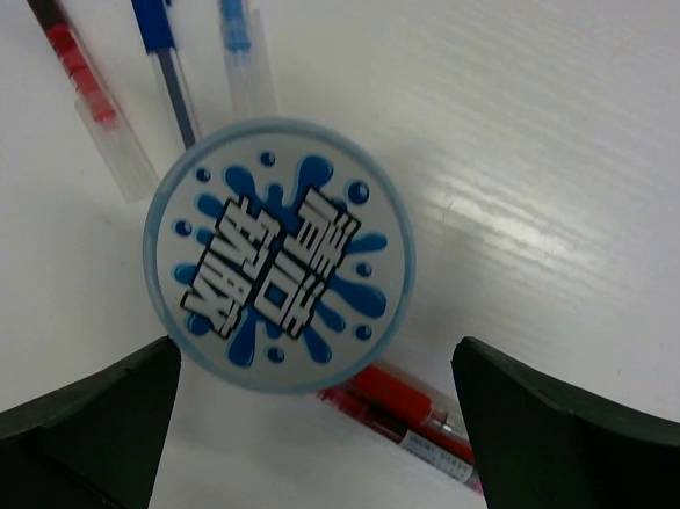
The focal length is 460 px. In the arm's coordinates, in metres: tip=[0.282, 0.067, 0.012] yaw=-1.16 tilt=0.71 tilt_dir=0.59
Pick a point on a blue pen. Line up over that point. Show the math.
Blue pen: pixel (151, 17)
Spot straight below the gripper: (315, 350)
Error right in the image ≈ -0.060 m
Error up in the image ≈ 0.111 m
Image right, in the arm's axes = (cos(yaw), sin(yaw)) = (cos(-1.16), sin(-1.16)) = (0.399, -0.917)
Image up, in the arm's axes = (-sin(yaw), cos(yaw)) = (0.917, 0.399)
Move = error right * image right + error up * image up = -0.060 * (0.399, -0.917) + 0.111 * (0.917, 0.399) = (0.078, 0.099) m
Goal = tip + move = (0.282, 0.067) + (0.078, 0.099) = (0.360, 0.166) m
Length of the move = sqrt(0.078^2 + 0.099^2) = 0.126 m
Lined up before moving (within 0.02 m)? 0.126 >= 0.02, so no
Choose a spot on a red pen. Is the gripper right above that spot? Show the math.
Red pen: pixel (113, 136)
Spot straight below the gripper: (315, 350)
Error right in the image ≈ -0.080 m
Error up in the image ≈ 0.073 m
Image right, in the arm's axes = (cos(yaw), sin(yaw)) = (cos(-1.16), sin(-1.16)) = (0.399, -0.917)
Image up, in the arm's axes = (-sin(yaw), cos(yaw)) = (0.917, 0.399)
Move = error right * image right + error up * image up = -0.080 * (0.399, -0.917) + 0.073 * (0.917, 0.399) = (0.035, 0.102) m
Goal = tip + move = (0.282, 0.067) + (0.035, 0.102) = (0.317, 0.169) m
Length of the move = sqrt(0.035^2 + 0.102^2) = 0.108 m
Lined up (within 0.02 m)? 0.108 >= 0.02, so no
